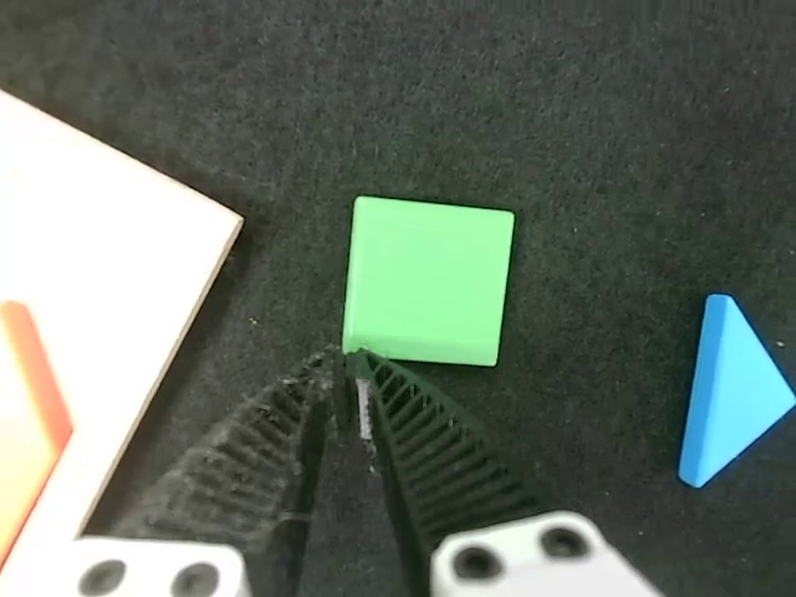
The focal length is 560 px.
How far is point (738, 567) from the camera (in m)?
0.155
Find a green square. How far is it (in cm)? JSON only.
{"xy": [432, 281], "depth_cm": 12.8}
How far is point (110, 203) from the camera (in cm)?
12.5
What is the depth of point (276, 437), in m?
0.101
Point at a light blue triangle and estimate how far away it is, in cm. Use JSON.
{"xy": [728, 387], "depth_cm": 13.8}
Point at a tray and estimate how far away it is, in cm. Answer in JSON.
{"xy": [113, 261], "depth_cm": 12.6}
